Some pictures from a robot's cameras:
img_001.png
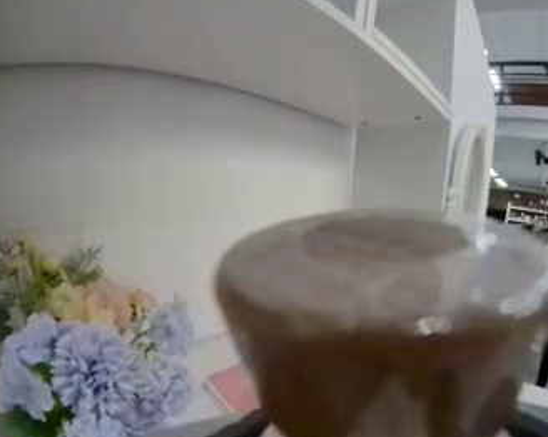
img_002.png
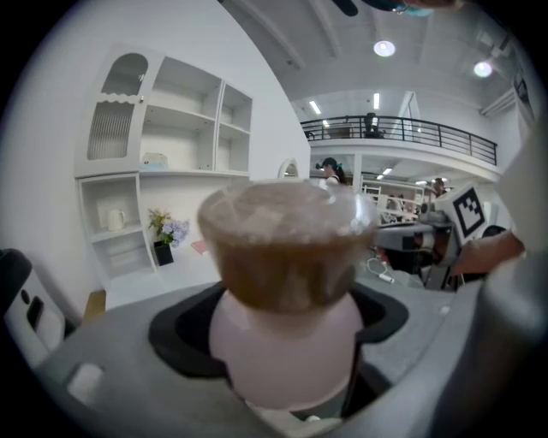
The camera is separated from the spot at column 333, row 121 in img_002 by three hundred thirty-five centimetres.
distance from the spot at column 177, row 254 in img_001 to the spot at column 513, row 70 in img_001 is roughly four hundred seventy-four centimetres
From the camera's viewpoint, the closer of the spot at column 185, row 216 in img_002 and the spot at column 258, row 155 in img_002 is the spot at column 185, row 216 in img_002.
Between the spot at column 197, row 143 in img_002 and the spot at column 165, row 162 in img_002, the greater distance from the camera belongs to the spot at column 197, row 143 in img_002.
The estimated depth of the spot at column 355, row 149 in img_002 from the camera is three hundred forty centimetres.
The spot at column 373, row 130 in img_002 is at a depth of two hundred ninety-five centimetres.
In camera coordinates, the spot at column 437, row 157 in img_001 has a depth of forty-seven centimetres.
